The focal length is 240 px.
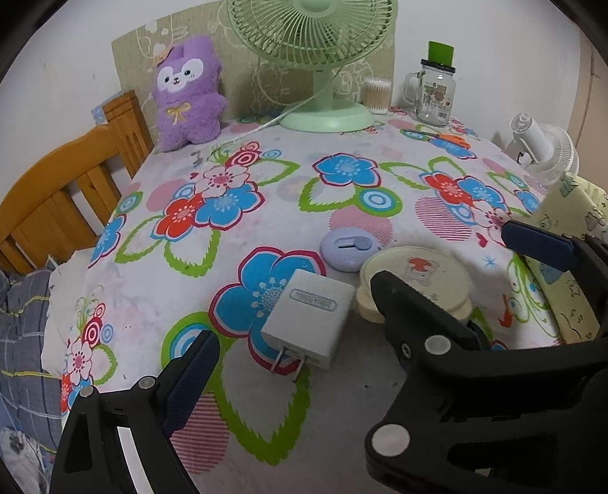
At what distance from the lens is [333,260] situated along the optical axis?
17.0 centimetres

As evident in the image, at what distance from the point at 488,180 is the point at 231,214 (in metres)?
0.337

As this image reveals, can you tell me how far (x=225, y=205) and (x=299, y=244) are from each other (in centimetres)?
9.5

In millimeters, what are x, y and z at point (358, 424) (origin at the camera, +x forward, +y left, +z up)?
(101, -29, -93)

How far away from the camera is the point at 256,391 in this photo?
0.116 m

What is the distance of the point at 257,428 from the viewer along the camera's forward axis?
0.332ft

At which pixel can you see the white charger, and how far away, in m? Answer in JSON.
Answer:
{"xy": [309, 318], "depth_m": 0.121}

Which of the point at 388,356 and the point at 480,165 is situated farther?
the point at 480,165

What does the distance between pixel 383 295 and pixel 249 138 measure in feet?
1.138

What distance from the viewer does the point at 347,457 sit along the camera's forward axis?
0.088 meters

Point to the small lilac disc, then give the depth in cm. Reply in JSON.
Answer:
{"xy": [347, 249], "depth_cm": 17.3}

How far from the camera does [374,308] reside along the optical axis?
120mm

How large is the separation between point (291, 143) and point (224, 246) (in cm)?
20.5

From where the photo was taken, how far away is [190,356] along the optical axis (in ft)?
0.276

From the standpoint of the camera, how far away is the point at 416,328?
0.068 metres

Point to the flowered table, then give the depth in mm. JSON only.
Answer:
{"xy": [266, 197], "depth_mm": 237}

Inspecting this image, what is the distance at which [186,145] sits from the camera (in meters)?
0.376

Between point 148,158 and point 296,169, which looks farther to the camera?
point 148,158

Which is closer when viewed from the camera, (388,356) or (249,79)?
(388,356)

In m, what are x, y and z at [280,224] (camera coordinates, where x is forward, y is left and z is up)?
(0.207, 0.021, 0.020)

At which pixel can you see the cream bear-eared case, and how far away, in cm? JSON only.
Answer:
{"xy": [417, 281], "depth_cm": 13.3}
